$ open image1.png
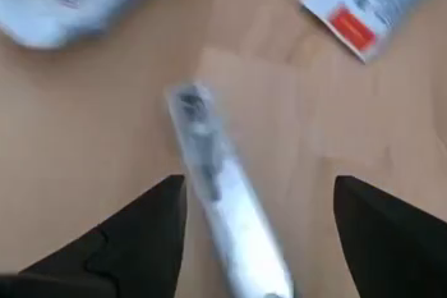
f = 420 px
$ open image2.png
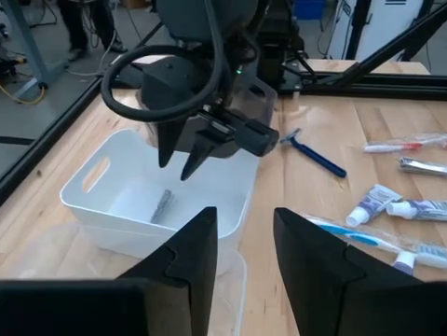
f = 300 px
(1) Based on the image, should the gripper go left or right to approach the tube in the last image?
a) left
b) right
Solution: b)
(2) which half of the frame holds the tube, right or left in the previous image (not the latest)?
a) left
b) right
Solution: a)
